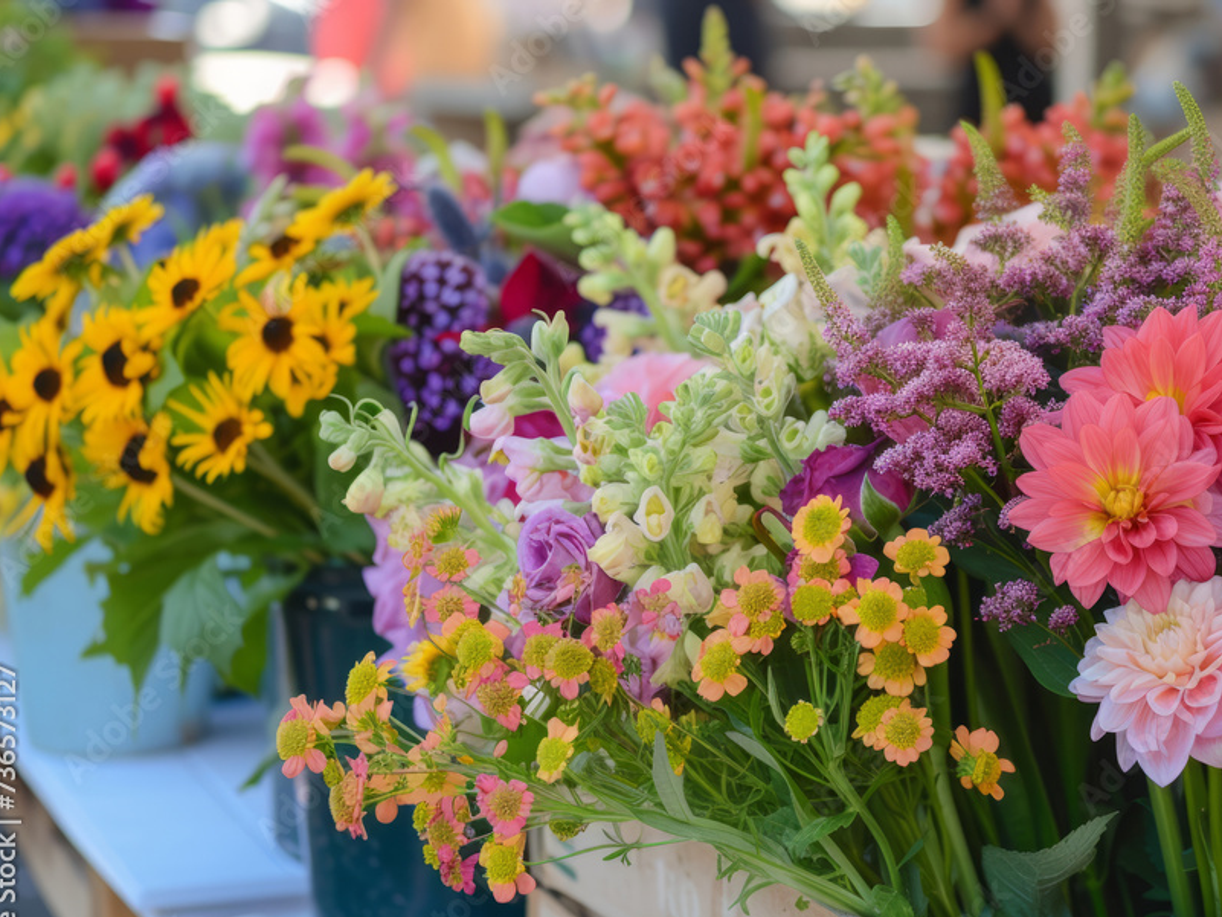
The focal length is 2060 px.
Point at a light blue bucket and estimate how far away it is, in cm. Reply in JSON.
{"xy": [92, 682], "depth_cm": 180.6}
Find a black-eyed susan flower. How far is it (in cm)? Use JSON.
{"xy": [41, 386], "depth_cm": 134.7}
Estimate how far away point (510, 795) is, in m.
1.00
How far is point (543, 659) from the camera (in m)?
0.99
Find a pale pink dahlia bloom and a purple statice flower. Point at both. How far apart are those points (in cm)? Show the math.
Pale pink dahlia bloom: at (1186, 676), depth ≈ 93.7 cm
Purple statice flower: at (437, 342), depth ≈ 136.8 cm
Gap in the image plane ≈ 44.4 cm
Depth gap = 136.8 - 93.7 = 43.1 cm
Straight-line distance = √(gap in the image plane² + depth gap²) = √(44.4² + 43.1²) = 61.9 cm
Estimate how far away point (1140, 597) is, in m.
0.95
